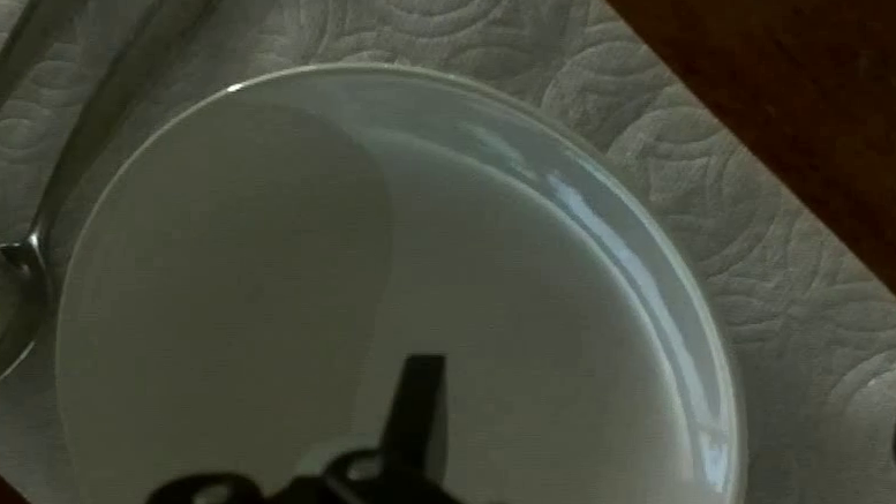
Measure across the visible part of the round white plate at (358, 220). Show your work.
Real span ≈ 20.3 cm
Edges: (63, 293), (721, 336)
Span in the image = sqrt((721 - 63)^2 + (336 - 293)^2) = 659 px
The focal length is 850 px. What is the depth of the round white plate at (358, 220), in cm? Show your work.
Distance = focal length * real span / span in the image = 850 * 20.3 / 659 = 26.2 cm
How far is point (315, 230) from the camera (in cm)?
26.3
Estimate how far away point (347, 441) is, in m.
0.286
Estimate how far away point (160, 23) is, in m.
0.268
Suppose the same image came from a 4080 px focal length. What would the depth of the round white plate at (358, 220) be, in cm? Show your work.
Distance = focal length * real span / span in the image = 4080 * 20.3 / 659 = 125.7 cm
